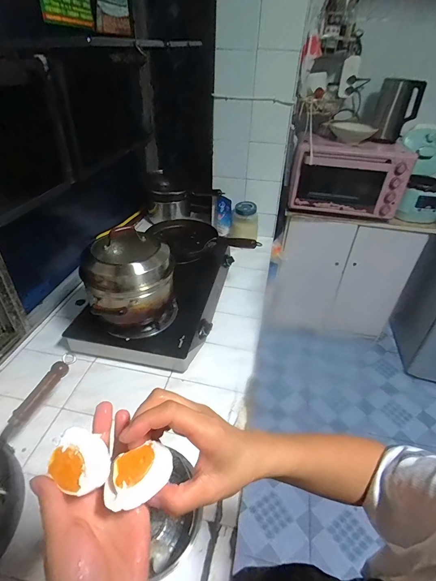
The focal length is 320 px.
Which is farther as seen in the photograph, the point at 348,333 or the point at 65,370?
the point at 348,333

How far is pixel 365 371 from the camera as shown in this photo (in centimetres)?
183.6

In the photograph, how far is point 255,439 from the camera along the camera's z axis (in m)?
0.314

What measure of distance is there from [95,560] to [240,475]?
4.90 inches

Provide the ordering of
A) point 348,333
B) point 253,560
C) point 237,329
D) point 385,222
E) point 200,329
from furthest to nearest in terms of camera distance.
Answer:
point 348,333, point 385,222, point 253,560, point 237,329, point 200,329

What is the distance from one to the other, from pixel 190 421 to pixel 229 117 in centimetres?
123.3

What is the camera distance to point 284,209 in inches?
60.60

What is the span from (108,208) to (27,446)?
1032 mm

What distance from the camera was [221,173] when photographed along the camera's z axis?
4.398ft

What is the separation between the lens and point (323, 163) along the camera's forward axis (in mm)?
1553

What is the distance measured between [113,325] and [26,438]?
32.0cm

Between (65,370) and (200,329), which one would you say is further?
(200,329)

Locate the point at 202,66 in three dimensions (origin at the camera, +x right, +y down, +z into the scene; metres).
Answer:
(-0.056, -0.828, 1.167)

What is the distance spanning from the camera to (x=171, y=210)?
1.503 meters

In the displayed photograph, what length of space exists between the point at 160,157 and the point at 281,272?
89.4cm

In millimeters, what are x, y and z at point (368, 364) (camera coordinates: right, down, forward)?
(890, 441, 1872)

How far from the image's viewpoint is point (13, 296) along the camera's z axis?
0.862 m

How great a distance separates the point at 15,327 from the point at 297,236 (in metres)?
1.321

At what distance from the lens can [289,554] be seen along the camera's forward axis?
3.788 ft

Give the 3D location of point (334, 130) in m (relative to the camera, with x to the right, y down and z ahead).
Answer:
(0.618, -0.848, 1.675)

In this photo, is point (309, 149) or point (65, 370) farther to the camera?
point (309, 149)

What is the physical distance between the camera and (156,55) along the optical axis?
120.7cm

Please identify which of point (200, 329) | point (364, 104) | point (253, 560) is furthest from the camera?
point (364, 104)
